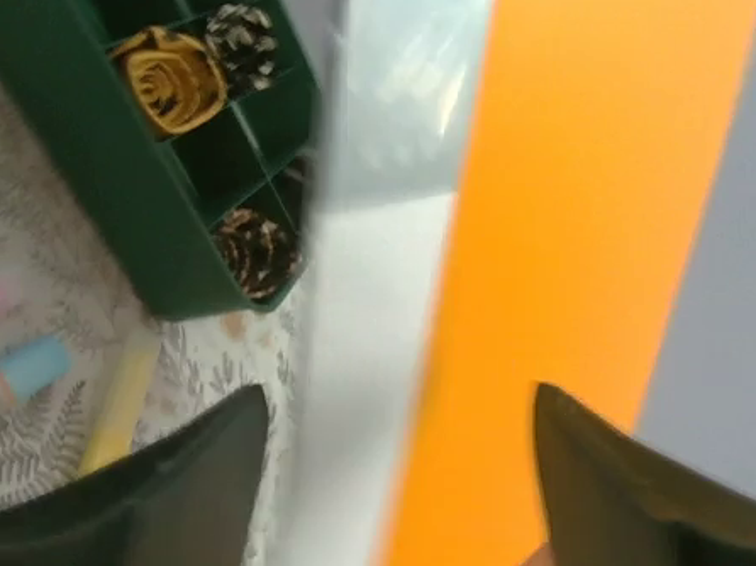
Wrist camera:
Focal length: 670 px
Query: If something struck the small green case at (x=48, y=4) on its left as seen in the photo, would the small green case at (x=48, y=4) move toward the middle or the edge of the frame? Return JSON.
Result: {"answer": "the middle"}
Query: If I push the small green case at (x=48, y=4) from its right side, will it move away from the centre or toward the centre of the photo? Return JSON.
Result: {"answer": "away from the centre"}
